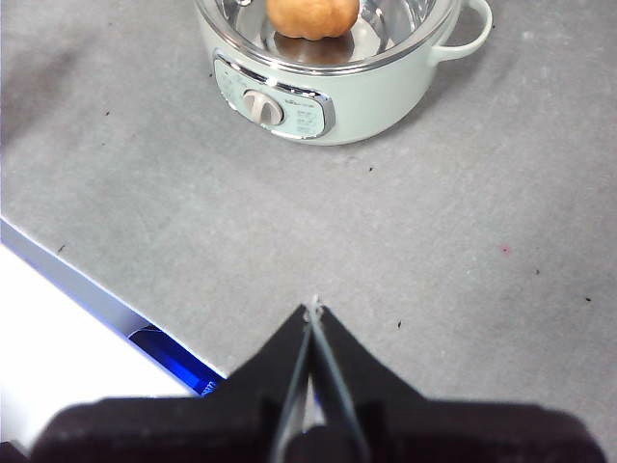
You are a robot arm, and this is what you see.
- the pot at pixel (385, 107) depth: 41.0 centimetres
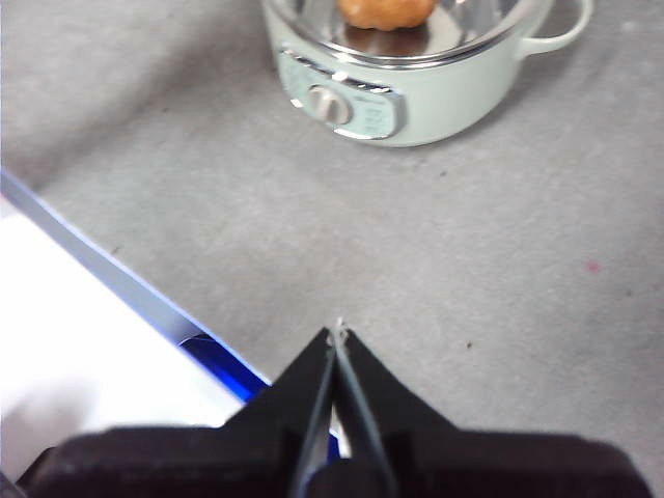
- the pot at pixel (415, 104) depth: 37.7 centimetres
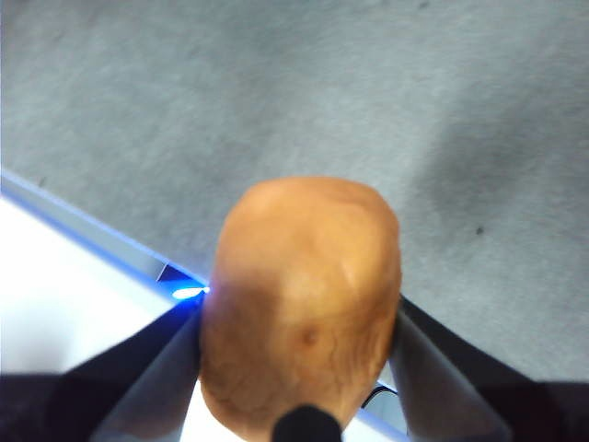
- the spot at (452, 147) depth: 29.7 centimetres
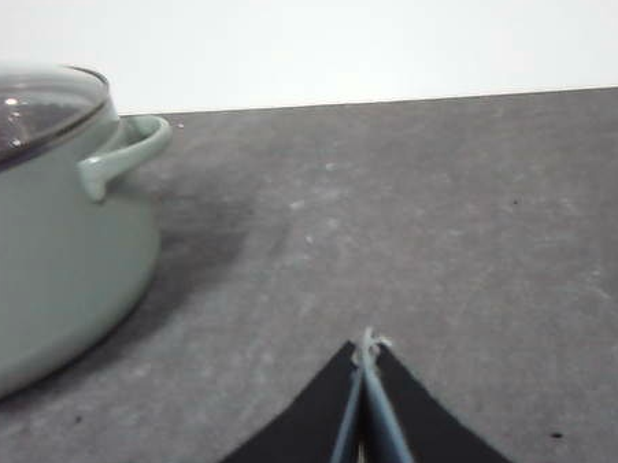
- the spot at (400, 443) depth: 8.6 centimetres
